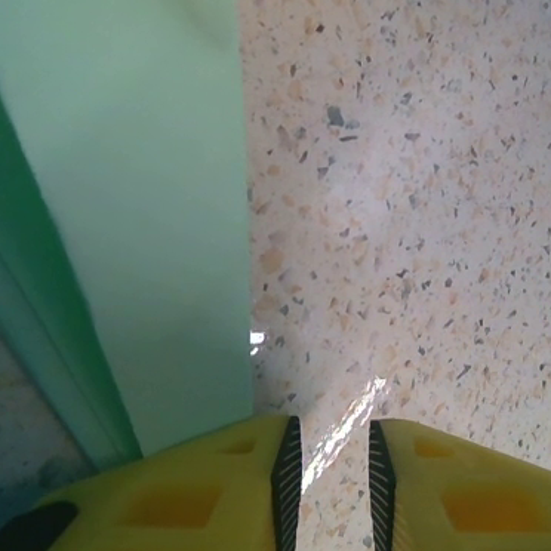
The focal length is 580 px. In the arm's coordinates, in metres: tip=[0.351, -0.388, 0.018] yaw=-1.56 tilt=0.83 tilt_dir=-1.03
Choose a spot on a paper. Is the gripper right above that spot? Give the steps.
Paper: pixel (119, 145)
Going straight down, the gripper lands at: (296, 427)
Gap right in the image ≈ -0.030 m
Gap up in the image ≈ 0.047 m
Image right, in the arm's axes = (cos(yaw), sin(yaw)) = (cos(-1.56), sin(-1.56)) = (0.011, -1.000)
Image up, in the arm's axes = (-sin(yaw), cos(yaw)) = (1.000, 0.011)
Move = gap right × image right + gap up × image up = -0.030 × (0.011, -1.000) + 0.047 × (1.000, 0.011) = (0.047, 0.031) m
Goal = tip + move = (0.351, -0.388) + (0.047, 0.031) = (0.398, -0.357) m
Length of the move = √(0.047² + 0.031²) = 0.056 m
Lined up (within 0.02 m)? 0.056 ≥ 0.02, so no
